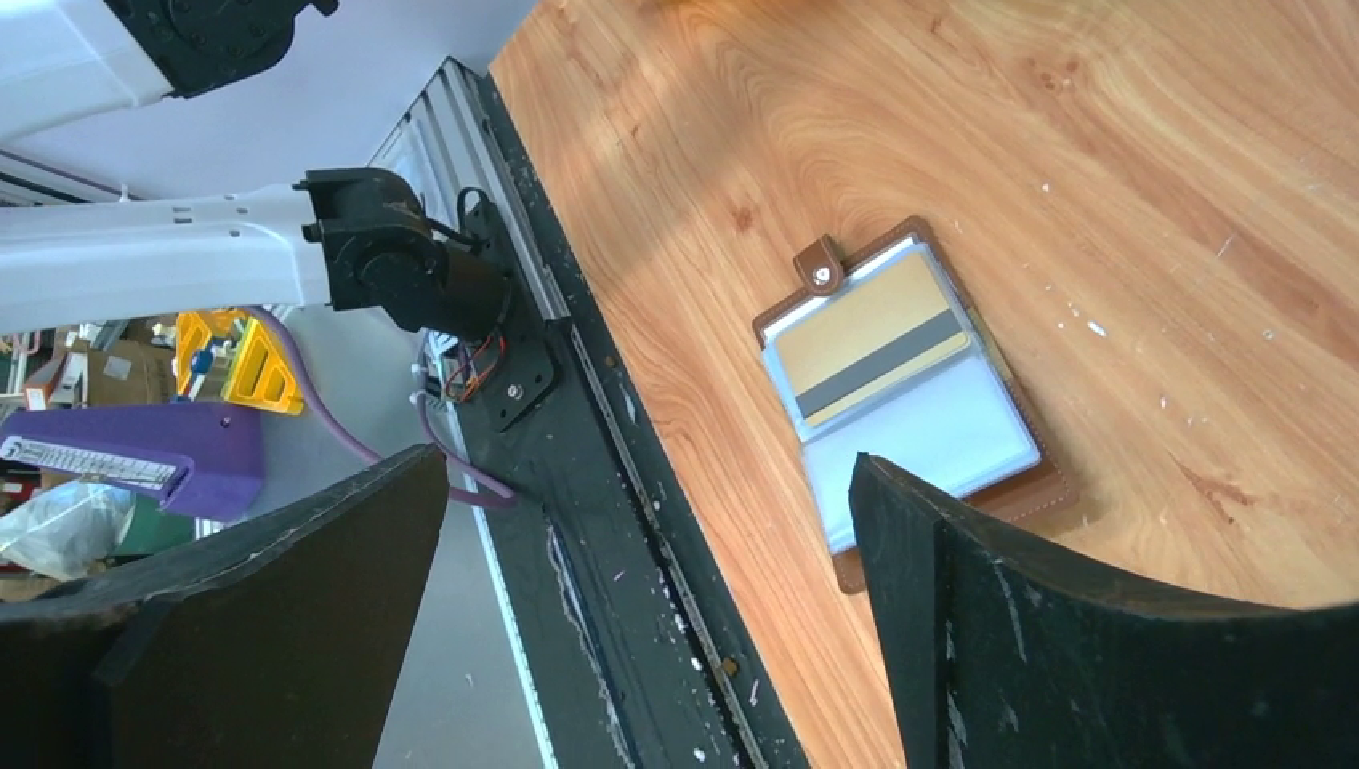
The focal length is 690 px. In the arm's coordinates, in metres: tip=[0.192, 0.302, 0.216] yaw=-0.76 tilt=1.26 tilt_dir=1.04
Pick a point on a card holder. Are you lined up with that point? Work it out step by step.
Card holder: pixel (1036, 492)
Spot straight below the gripper: (932, 531)
Offset right in the image ≈ 0.047 m
Offset up in the image ≈ 0.010 m
Image right, in the arm's axes = (cos(yaw), sin(yaw)) = (cos(-0.76), sin(-0.76)) = (0.725, -0.689)
Image up, in the arm's axes = (-sin(yaw), cos(yaw)) = (0.689, 0.725)
Move = offset right · image right + offset up · image up = 0.047 · (0.725, -0.689) + 0.010 · (0.689, 0.725) = (0.041, -0.025) m
Goal = tip + move = (0.192, 0.302) + (0.041, -0.025) = (0.233, 0.277) m
Distance to move = √(0.041² + (-0.025)²) = 0.048 m
Lined up (within 0.02 m)? 0.048 ≥ 0.02, so no
